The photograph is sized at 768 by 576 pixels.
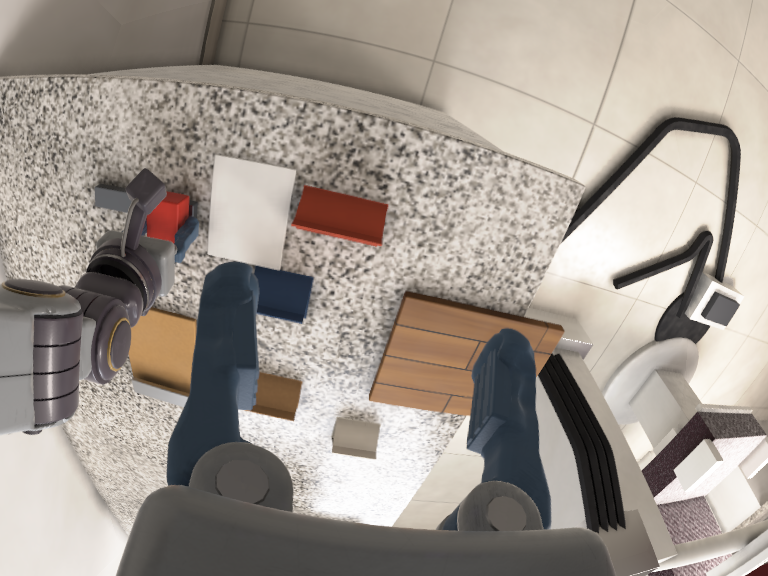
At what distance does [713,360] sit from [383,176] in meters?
2.541

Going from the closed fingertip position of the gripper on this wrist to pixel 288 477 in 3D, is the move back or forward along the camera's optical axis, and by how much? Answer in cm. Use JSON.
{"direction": "back", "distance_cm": 6.2}

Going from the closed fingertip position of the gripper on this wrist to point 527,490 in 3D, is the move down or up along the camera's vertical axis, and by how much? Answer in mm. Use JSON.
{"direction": "down", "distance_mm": 33}

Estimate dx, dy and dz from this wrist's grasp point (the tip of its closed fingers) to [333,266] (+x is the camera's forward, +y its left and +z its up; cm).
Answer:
(31.0, 5.3, 3.5)

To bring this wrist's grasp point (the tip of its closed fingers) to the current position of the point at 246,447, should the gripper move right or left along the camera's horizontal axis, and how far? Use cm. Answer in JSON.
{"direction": "left", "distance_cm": 2.1}

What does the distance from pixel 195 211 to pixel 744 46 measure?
2.003 metres

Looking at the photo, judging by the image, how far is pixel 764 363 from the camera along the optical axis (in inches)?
72.94

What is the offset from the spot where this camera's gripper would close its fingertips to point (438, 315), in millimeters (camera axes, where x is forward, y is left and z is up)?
(328, -67, -21)

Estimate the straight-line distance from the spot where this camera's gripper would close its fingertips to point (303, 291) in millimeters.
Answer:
321

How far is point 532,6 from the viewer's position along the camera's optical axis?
3.092 ft

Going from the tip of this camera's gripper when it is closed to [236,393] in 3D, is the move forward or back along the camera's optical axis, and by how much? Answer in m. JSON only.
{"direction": "back", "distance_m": 0.044}

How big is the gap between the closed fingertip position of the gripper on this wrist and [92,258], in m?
0.281

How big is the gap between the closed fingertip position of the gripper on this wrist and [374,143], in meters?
0.284

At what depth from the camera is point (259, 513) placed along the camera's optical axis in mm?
41

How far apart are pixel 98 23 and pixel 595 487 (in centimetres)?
138.8

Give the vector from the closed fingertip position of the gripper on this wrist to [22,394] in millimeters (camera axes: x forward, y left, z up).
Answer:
(1, 169, -39)

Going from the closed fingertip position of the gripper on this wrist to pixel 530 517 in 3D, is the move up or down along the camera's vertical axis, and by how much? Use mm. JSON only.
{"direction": "down", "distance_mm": 35}

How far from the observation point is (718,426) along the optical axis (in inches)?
44.81

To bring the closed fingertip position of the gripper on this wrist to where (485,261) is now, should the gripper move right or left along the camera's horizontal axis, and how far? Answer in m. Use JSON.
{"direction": "right", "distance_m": 0.119}

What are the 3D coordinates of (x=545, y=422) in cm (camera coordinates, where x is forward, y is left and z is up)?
(114.6, -52.8, -44.0)
